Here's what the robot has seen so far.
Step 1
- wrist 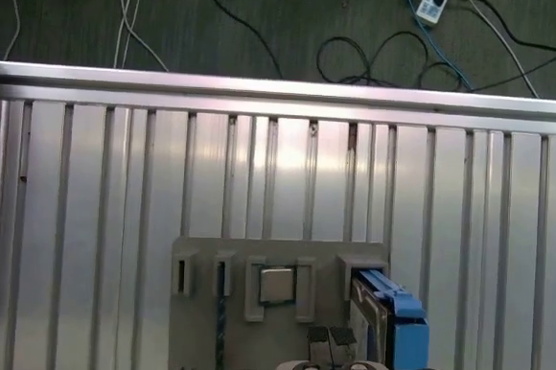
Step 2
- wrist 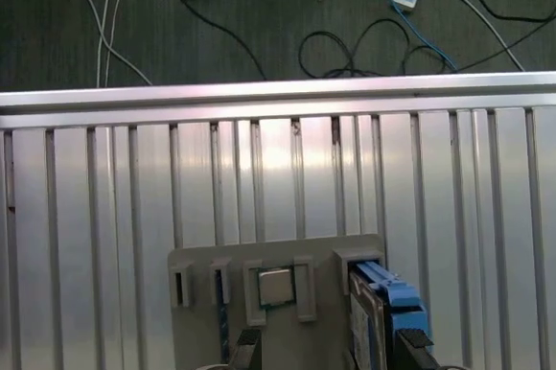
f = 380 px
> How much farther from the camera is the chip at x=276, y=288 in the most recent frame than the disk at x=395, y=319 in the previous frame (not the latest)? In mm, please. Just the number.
135
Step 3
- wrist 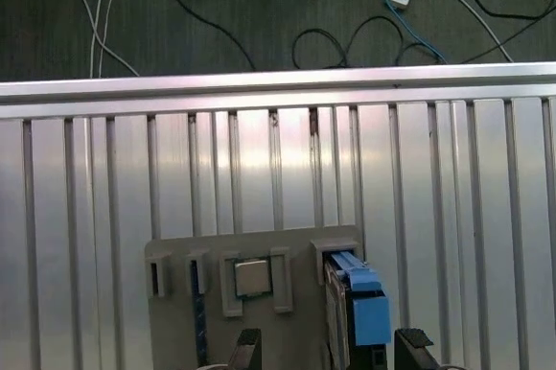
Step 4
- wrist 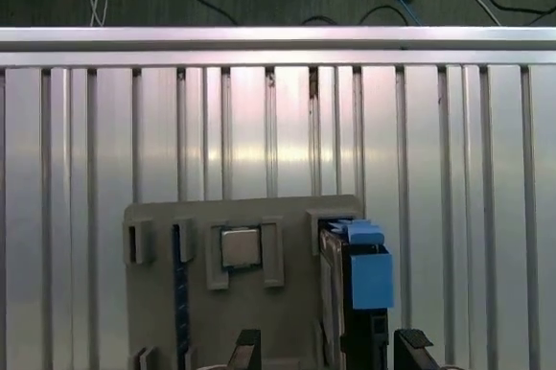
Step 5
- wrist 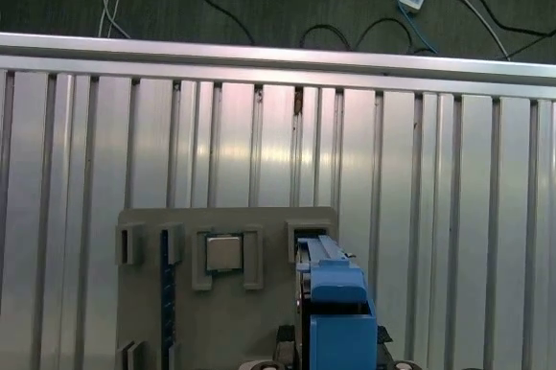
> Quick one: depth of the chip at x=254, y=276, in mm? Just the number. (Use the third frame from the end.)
355
